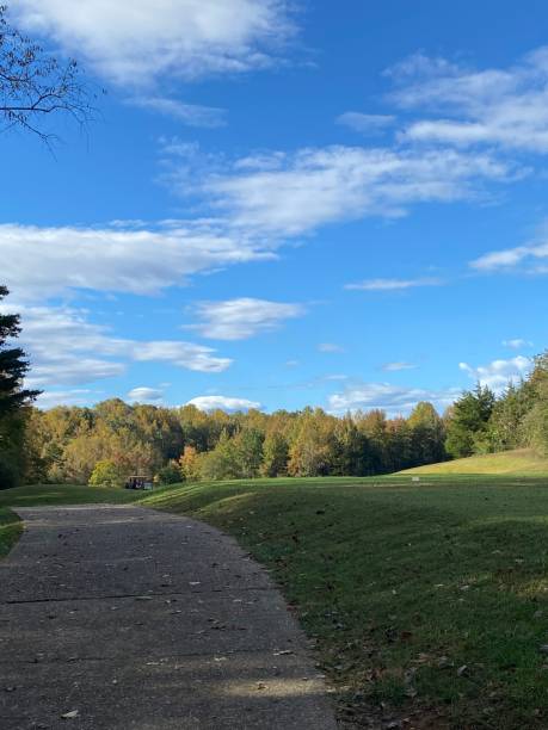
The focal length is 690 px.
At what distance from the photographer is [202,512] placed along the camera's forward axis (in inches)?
882

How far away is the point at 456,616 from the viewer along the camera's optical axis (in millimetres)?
6645

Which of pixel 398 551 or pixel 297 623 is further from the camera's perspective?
pixel 398 551

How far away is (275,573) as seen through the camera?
10.8m

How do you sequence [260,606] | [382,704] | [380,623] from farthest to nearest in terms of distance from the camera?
1. [260,606]
2. [380,623]
3. [382,704]

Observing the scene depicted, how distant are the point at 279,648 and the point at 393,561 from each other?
3180 millimetres

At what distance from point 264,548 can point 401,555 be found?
420 centimetres

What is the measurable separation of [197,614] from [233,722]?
11.0 ft

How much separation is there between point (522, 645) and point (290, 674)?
76.7 inches

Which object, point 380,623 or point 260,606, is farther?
point 260,606

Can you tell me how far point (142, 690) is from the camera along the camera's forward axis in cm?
565

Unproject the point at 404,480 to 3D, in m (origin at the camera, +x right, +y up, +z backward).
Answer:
(5.40, -4.78, -28.69)

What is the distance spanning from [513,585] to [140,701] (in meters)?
3.91

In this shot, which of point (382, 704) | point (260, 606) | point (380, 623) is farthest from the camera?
point (260, 606)

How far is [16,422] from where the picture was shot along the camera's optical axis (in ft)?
144

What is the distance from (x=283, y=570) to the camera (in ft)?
35.8

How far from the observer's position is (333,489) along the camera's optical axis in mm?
22250

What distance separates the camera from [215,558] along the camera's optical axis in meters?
12.4

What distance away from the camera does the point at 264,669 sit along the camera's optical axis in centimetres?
609

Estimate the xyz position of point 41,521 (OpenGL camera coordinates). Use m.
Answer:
(-7.42, -5.00, -22.03)

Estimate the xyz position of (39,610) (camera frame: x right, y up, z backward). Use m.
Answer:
(-2.98, -3.12, -8.80)

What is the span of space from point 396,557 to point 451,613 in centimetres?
293

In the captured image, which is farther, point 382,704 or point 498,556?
point 498,556
